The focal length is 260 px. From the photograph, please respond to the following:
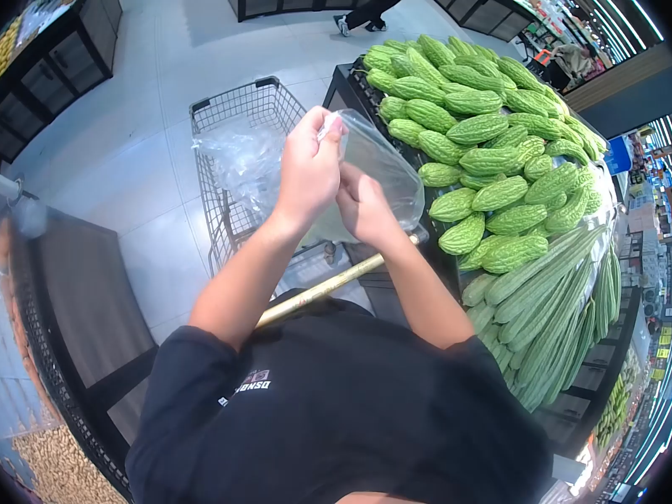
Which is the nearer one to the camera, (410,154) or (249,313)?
(249,313)

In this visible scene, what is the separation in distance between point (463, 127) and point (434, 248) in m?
0.363

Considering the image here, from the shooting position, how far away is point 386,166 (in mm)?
318

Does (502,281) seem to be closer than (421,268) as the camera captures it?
No

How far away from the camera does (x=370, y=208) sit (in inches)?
11.94

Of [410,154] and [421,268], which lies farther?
[410,154]

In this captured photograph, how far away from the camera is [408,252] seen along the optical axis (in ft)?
1.043

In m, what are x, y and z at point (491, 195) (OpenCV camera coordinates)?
(0.390, -0.140, 0.550)

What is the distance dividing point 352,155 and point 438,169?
0.316 metres

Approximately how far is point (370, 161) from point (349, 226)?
98mm

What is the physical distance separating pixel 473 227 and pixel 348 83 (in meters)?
0.578

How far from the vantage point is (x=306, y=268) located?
1381mm

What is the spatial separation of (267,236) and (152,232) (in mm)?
1307

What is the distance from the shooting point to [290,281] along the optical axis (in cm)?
136.6

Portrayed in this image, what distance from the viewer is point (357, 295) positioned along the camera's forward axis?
1.440 meters

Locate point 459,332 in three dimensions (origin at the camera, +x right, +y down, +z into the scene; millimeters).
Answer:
(180, 117, 330)

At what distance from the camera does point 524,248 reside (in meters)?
0.542

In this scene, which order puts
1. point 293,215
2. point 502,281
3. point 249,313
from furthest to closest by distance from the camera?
1. point 502,281
2. point 249,313
3. point 293,215

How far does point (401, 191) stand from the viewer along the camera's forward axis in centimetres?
33.4

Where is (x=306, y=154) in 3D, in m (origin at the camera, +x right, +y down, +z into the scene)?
(-0.028, -0.094, 0.235)

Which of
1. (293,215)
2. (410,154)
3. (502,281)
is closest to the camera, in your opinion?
(293,215)

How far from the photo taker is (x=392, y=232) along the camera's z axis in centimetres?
31.1

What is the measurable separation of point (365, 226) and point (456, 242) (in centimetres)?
36.9
